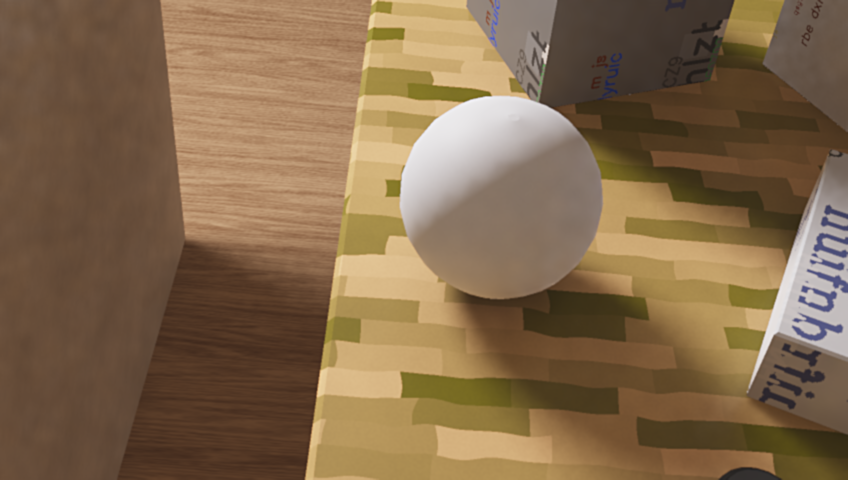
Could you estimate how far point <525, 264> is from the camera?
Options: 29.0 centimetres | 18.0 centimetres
29.0 centimetres
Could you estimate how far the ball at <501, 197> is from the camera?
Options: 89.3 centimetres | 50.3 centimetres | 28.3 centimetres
28.3 centimetres
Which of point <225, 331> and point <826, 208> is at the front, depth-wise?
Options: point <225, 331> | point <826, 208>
point <826, 208>
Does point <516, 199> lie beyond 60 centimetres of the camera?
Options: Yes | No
No
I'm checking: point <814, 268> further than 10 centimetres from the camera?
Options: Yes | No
Yes
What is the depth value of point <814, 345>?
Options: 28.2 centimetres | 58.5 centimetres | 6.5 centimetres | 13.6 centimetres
28.2 centimetres
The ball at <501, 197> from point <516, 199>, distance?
0.4 centimetres
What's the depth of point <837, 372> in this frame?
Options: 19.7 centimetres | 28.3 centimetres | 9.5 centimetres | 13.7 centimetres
28.3 centimetres
